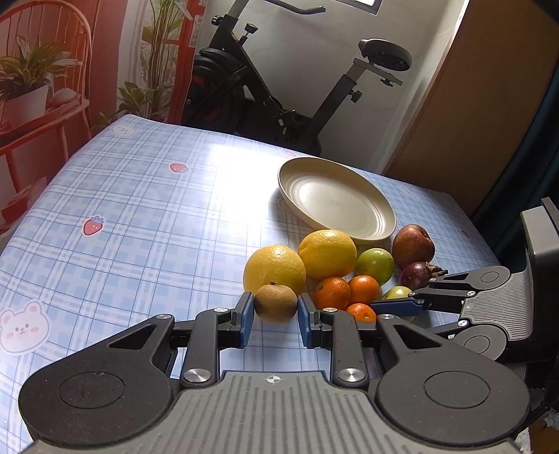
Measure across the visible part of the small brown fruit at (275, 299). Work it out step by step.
Actual size: about 2.1 cm
Edge pixels: (274, 323), (276, 284)
Size in pixels = sqrt((276 - 274)^2 + (323 - 284)^2) = 39 px
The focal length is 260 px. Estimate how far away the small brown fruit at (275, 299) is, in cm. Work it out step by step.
Depth = focal length * actual size / size in pixels = 260 * 2.1 / 39 = 14.0 cm
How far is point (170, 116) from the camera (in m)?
0.921
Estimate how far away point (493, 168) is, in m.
0.519
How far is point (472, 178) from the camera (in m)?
0.566
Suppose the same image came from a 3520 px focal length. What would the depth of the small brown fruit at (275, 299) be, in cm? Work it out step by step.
Depth = focal length * actual size / size in pixels = 3520 * 2.1 / 39 = 189.5 cm
